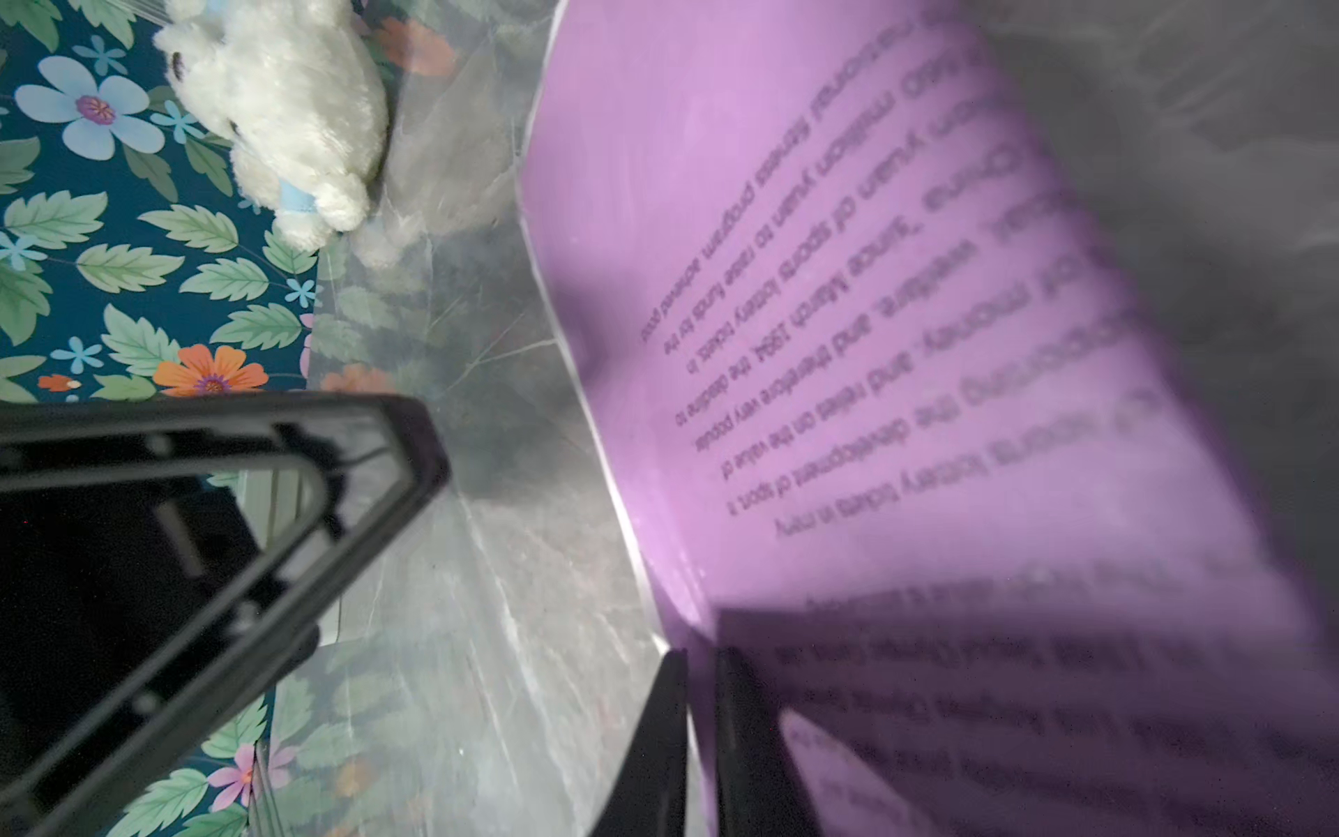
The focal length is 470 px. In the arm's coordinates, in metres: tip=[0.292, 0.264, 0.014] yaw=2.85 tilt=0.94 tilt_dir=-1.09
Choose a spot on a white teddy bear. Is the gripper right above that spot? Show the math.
White teddy bear: at (282, 109)
Spot straight below the gripper: (711, 666)
Offset right in the picture ≈ -0.300 m
Offset up in the picture ≈ 0.249 m
Picture right, in the arm's axes = (cos(yaw), sin(yaw)) = (cos(2.85), sin(2.85)) = (-0.958, 0.287)
Picture up, in the arm's axes = (-sin(yaw), cos(yaw)) = (-0.287, -0.958)
Move = offset right · picture right + offset up · picture up = -0.300 · (-0.958, 0.287) + 0.249 · (-0.287, -0.958) = (0.216, -0.325) m
Target = tip + move = (0.292, 0.264) + (0.216, -0.325) = (0.508, -0.061) m
Distance to move = √(0.216² + (-0.325)²) = 0.390 m
Lined up (within 0.02 m)? 0.390 ≥ 0.02, so no
